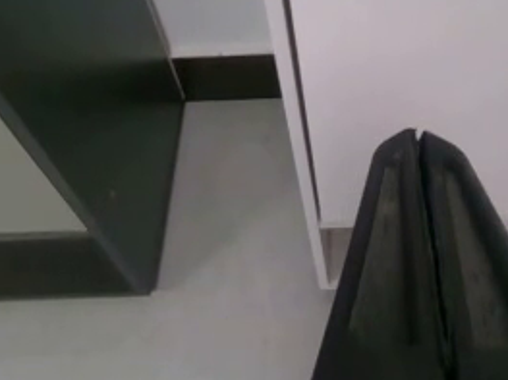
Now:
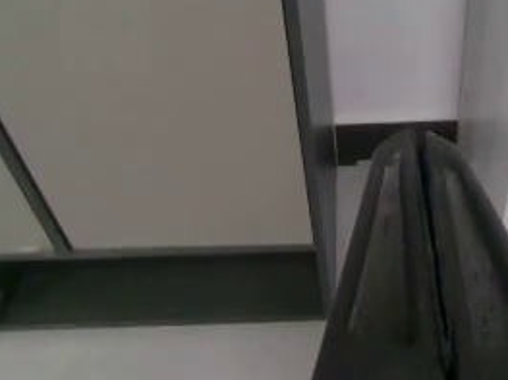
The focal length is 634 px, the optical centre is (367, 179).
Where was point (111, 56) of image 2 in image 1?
out of view
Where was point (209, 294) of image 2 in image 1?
[12, 265]
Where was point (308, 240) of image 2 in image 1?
[74, 225]
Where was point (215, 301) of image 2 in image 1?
[19, 274]
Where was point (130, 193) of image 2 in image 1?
out of view
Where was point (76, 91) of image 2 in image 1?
out of view
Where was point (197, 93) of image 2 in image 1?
out of view
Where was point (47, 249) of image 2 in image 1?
out of view
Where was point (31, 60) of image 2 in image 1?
out of view
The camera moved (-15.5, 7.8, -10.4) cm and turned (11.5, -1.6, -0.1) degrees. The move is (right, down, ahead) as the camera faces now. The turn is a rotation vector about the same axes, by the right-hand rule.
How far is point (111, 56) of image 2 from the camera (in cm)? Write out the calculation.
In image 1: out of view, so can't triangulate
Depth ≈ 43.6 cm
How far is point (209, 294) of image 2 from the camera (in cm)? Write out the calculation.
In image 1: (12, 265)
Lens distortion: small
Corrected for the turn = (12, 265) rotated by (-11.5, 1.6, 0.1) degrees = (18, 397)
Parallax in x = 18 - 209 = -191 px
Pixels from centre = 18 - 367 = -349 px
Depth = (focal length * move right - pixels from centre * move ahead) / parallax = (634 * (-15.5) - (-349) * (-10.4)) / (-191) = (-9827 - 3629.6) / (-191) = -13456.6 / (-191) = 70.5 cm
